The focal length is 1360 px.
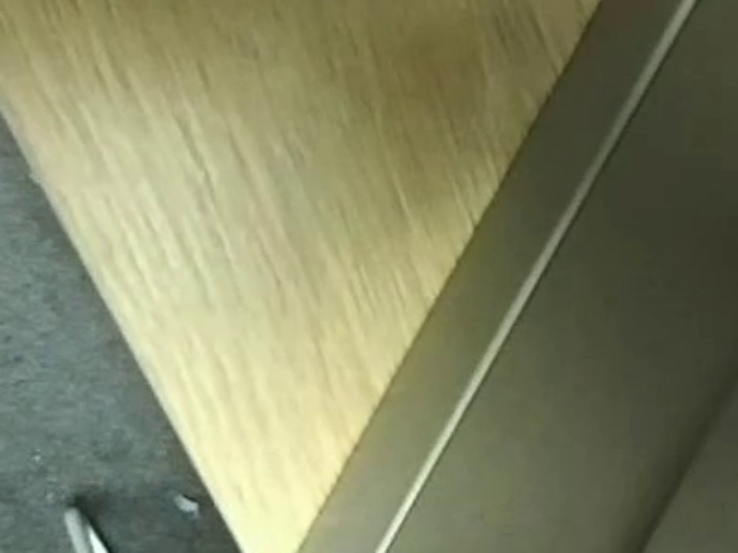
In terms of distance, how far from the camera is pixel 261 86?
33.9 centimetres

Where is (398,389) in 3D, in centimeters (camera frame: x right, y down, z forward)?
(0.8, 2.9, 35.8)

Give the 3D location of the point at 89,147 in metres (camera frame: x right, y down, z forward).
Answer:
(-0.060, -0.028, 0.330)

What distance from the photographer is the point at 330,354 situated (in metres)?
0.363

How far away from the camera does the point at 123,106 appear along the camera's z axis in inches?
12.97

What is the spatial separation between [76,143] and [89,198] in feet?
0.042

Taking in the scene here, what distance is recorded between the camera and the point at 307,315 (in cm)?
35.8

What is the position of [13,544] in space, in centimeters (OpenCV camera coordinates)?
(-31.7, 24.9, 132.4)

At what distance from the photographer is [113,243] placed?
0.338m

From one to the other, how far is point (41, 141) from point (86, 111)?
0.038 ft

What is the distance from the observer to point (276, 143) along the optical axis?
343mm

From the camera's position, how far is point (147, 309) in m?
0.345

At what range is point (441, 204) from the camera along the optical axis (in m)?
0.361

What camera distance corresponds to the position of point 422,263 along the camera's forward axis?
1.195 feet
